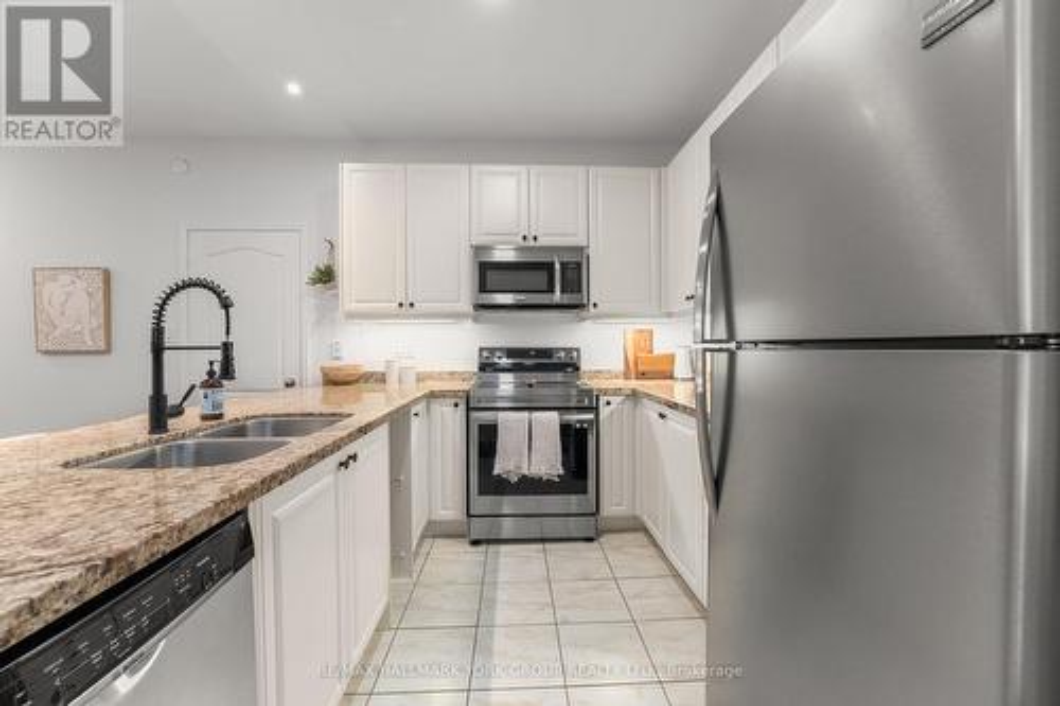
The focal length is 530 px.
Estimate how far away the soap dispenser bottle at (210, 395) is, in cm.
180.3
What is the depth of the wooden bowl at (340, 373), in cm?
348.8
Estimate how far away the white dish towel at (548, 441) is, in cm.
301.6
